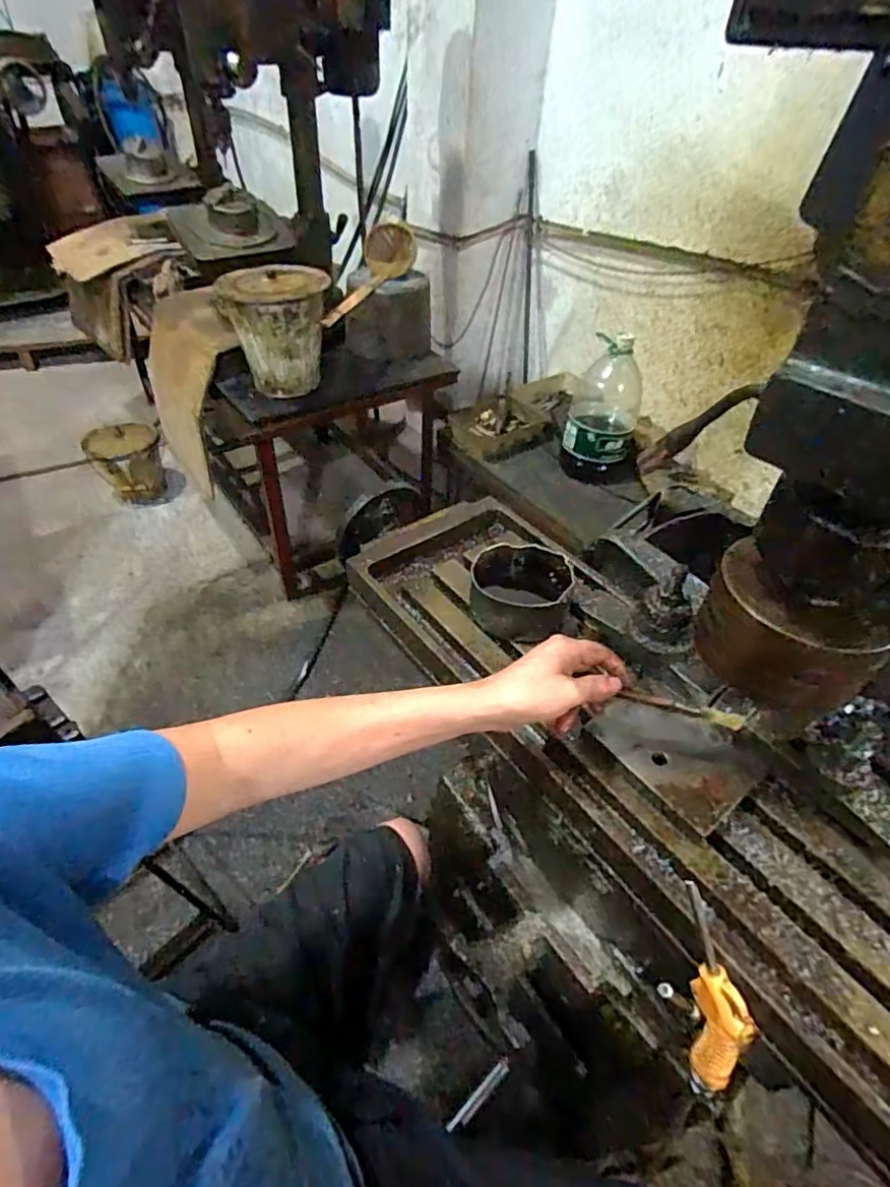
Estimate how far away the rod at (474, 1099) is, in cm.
54.2
